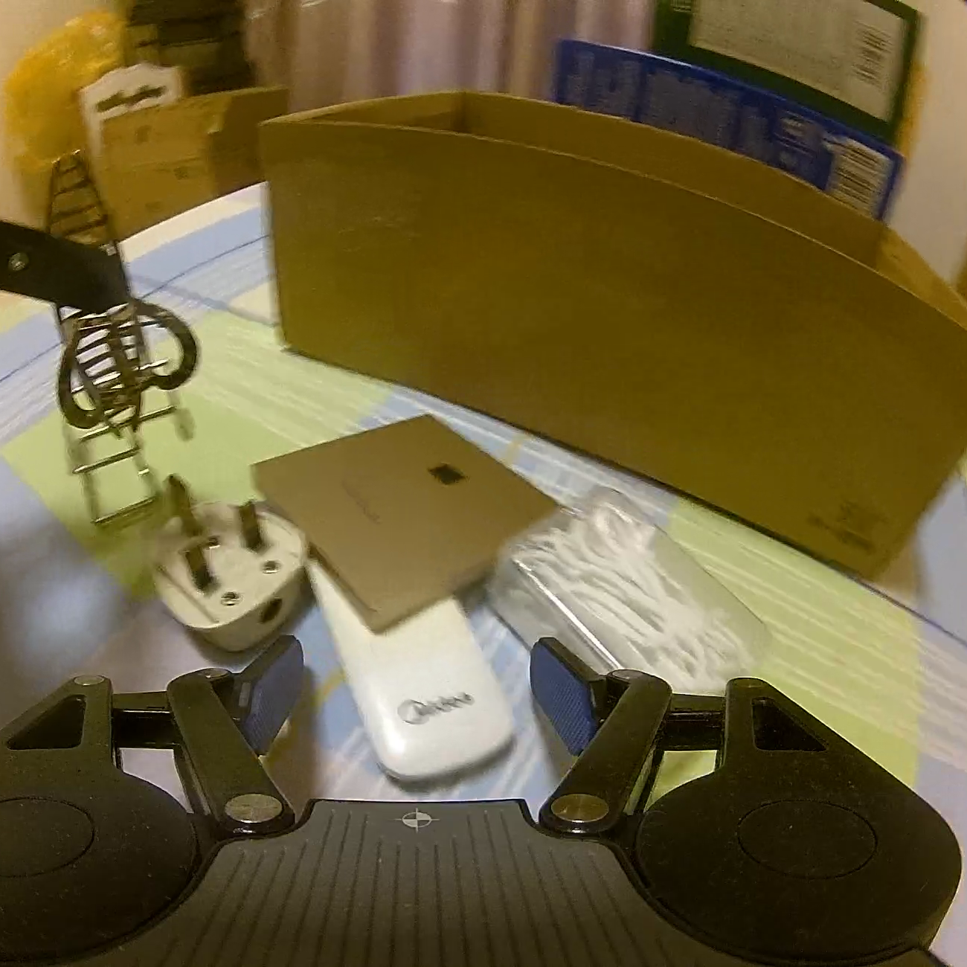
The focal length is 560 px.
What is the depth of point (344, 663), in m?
0.156
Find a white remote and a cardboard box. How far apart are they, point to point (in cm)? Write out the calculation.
White remote: pixel (436, 713), depth ≈ 14.4 cm
Cardboard box: pixel (654, 300), depth ≈ 17.8 cm
Difference across the image ≈ 15.4 cm
Depth difference = 17.8 − 14.4 = 3.4 cm
Straight-line distance = √(difference across the image² + depth difference²) = √(15.4² + 3.4²) = 15.8 cm
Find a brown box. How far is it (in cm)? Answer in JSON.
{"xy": [407, 512], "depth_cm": 19.2}
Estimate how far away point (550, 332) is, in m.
0.210
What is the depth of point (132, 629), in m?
0.170
